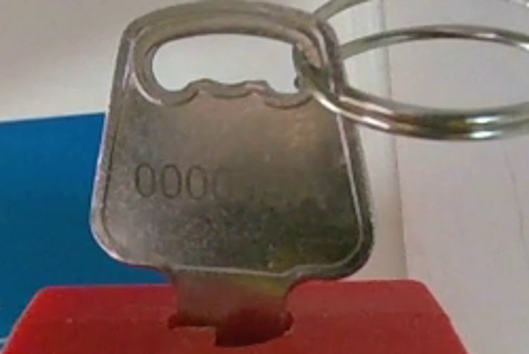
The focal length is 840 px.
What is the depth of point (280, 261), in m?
0.071
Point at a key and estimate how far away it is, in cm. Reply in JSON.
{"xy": [229, 189], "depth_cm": 7.2}
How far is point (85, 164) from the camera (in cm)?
61.5
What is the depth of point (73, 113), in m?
0.614
